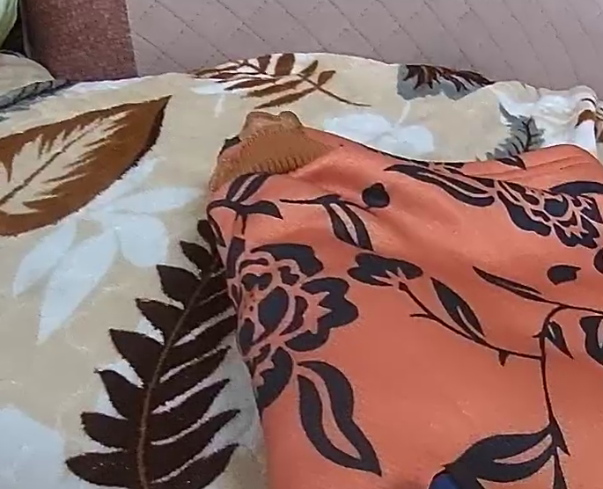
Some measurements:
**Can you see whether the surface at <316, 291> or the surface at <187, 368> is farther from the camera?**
That's the surface at <187, 368>.

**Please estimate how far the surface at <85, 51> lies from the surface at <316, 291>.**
My estimate is 367 millimeters.

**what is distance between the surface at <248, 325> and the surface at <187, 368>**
44 millimeters or so.

